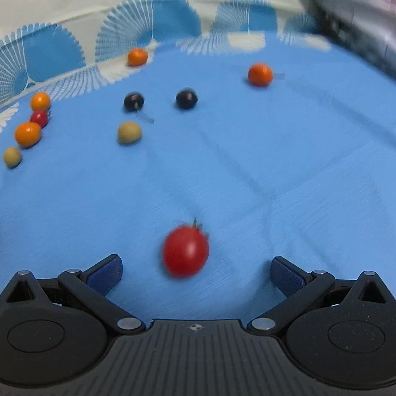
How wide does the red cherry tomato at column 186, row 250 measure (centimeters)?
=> roughly 3.0 cm
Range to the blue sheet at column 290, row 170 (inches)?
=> 7.9 in.
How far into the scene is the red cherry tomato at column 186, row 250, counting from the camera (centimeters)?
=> Looks like 13.5 cm.
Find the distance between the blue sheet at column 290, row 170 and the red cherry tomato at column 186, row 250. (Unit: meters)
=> Roughly 0.129 m.
